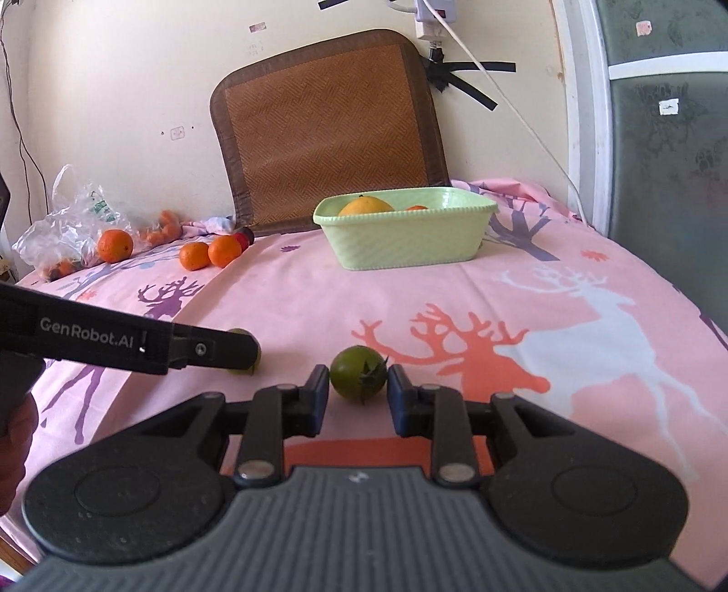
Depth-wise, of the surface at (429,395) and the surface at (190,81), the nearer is the surface at (429,395).
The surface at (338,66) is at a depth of 47.2 centimeters.
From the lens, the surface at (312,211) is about 57.7 centimeters away.
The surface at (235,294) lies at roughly 28.9 centimeters from the camera.
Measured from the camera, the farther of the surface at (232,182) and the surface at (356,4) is the surface at (232,182).
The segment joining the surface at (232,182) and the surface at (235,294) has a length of 38.3 centimeters.
